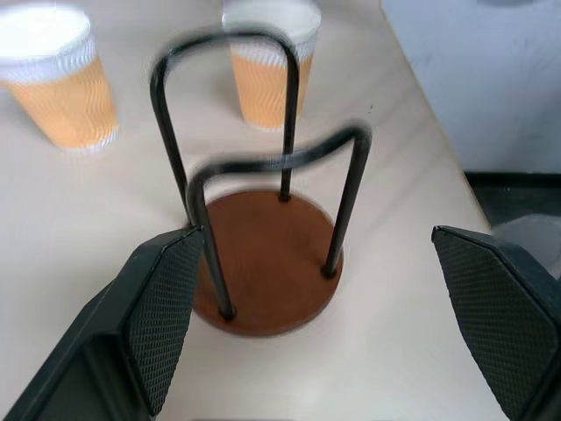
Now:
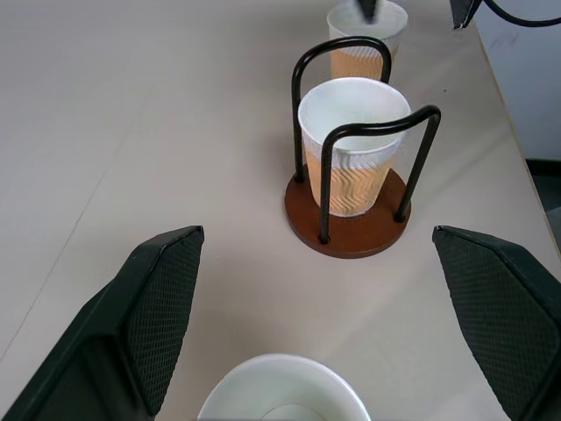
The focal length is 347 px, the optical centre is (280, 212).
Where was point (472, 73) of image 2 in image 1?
[396, 87]
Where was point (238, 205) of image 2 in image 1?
[112, 272]
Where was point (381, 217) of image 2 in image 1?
[305, 275]
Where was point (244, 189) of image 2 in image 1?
[121, 248]
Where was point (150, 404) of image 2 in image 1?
on the gripper
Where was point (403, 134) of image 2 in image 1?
[319, 173]
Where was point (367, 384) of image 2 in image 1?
out of view
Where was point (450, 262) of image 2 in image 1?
on the gripper
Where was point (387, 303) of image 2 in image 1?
[320, 400]
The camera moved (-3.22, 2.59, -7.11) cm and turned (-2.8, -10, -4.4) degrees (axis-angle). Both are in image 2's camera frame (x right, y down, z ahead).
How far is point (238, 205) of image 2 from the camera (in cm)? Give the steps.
Same point in image 1: (112, 272)
Lens distortion: small
Corrected for the turn = (112, 272) rotated by (2.8, 10, 4.4) degrees = (179, 241)
Disparity in x = 179 − 238 = -59 px
Pixels from centre = 179 − 280 = -101 px
Depth = (focal length × move right − pixels from centre × move ahead) ÷ disparity = (347 × (-3.22) − (-101) × (-7.11)) ÷ (-59) = (-1117.34 − 718.11) ÷ (-59) = -1835.45 ÷ (-59) = 31.1 cm
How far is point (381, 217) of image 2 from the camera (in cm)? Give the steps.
Same point in image 1: (305, 275)
Lens distortion: small
Corrected for the turn = (305, 275) rotated by (2.8, 10, 4.4) degrees = (362, 263)
Disparity in y = 263 − 217 = 46 px
Pixels from centre = 263 − 212 = 51 px
Depth = (focal length × move down − pixels from centre × move ahead) ÷ disparity = (347 × 2.59 − 51 × (-7.11)) ÷ 46 = (898.73 − (-362.61)) ÷ 46 = 1261.34 ÷ 46 = 27.4 cm
